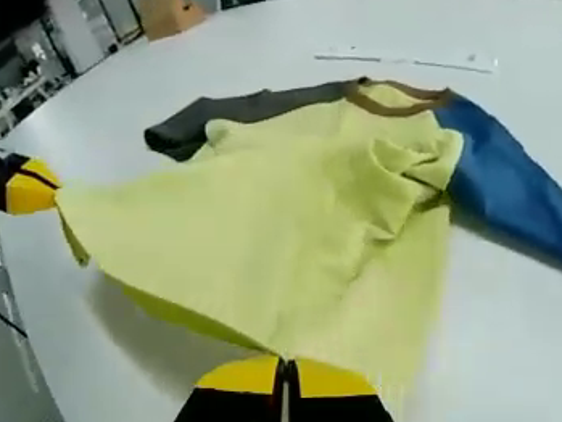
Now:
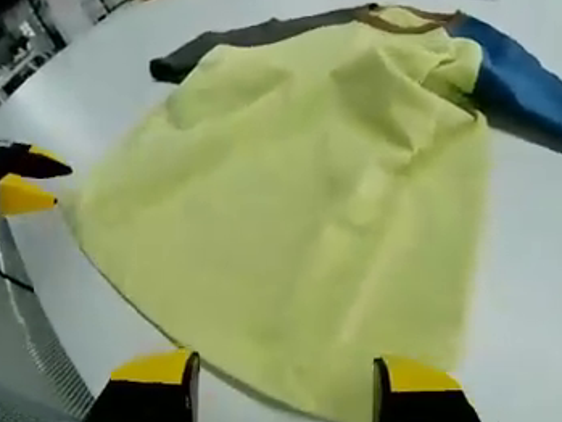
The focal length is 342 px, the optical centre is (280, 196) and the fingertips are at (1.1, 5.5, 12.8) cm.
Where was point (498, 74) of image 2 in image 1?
[474, 175]
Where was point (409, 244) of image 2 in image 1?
[366, 334]
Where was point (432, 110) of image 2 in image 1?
[406, 199]
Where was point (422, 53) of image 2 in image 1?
[405, 152]
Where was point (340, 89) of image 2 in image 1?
[322, 177]
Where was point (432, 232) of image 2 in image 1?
[388, 325]
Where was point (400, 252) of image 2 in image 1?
[357, 340]
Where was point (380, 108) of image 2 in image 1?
[357, 198]
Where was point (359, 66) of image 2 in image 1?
[342, 156]
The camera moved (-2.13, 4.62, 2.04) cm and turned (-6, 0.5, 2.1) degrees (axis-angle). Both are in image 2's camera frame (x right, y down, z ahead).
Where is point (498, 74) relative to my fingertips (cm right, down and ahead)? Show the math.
Same point in image 1: (474, 175)
Lens distortion: too large to triangulate
Estimated depth ≈ 21.3 cm
Right of the camera ≈ 16.9 cm
Down from the camera ≈ -9.5 cm
Offset = (right, down, depth) - fingertips = (16.9, -9.5, 21.3) - (1.1, 5.5, 12.8) = (15.8, -15.0, 8.5) cm
Between the fingers? no
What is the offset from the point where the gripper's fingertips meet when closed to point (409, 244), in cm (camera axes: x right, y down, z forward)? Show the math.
Same point in image 1: (366, 334)
Lens distortion: too large to triangulate
Estimated depth ≈ 16.8 cm
Right of the camera ≈ 6.8 cm
Down from the camera ≈ 2.5 cm
Offset = (right, down, depth) - fingertips = (6.8, 2.5, 16.8) - (1.1, 5.5, 12.8) = (5.7, -3.0, 4.0) cm
Between the fingers? no
